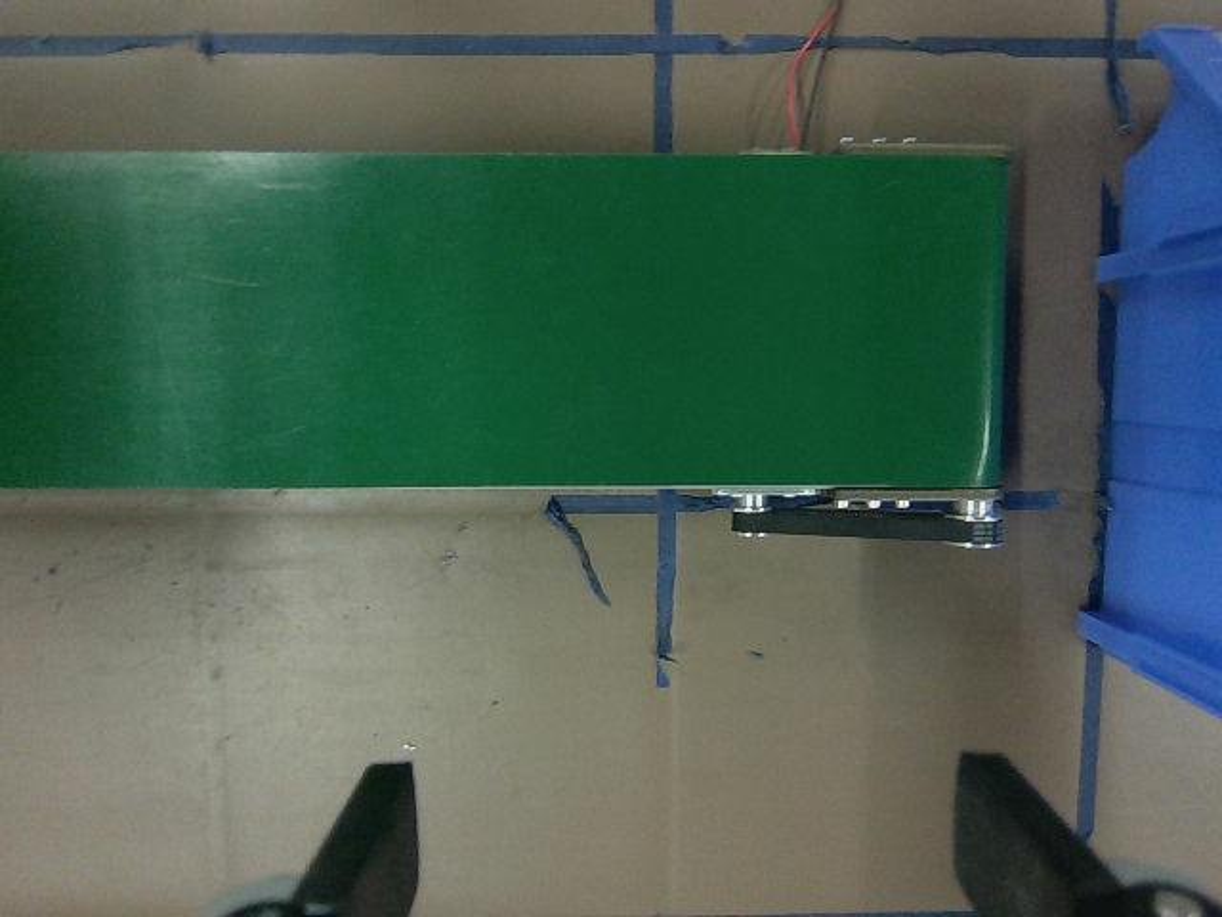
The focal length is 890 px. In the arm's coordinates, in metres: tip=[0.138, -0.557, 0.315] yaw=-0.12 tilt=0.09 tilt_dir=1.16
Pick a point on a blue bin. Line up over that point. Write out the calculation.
Blue bin: at (1156, 621)
Going straight down, the gripper lands at: (624, 553)
Offset right in the image: about 0.257 m
Offset up in the image: about -0.033 m
Image right, in the arm's axes = (cos(yaw), sin(yaw)) = (cos(-0.12), sin(-0.12)) = (0.993, -0.120)
Image up, in the arm's axes = (-sin(yaw), cos(yaw)) = (0.120, 0.993)
Move = offset right * image right + offset up * image up = 0.257 * (0.993, -0.120) + (-0.033) * (0.120, 0.993) = (0.251, -0.064) m
Target = tip + move = (0.138, -0.557) + (0.251, -0.064) = (0.389, -0.621) m
Distance to move = sqrt(0.251^2 + (-0.064)^2) = 0.259 m
Lined up before moving (within 0.02 m)? 0.259 >= 0.02, so no
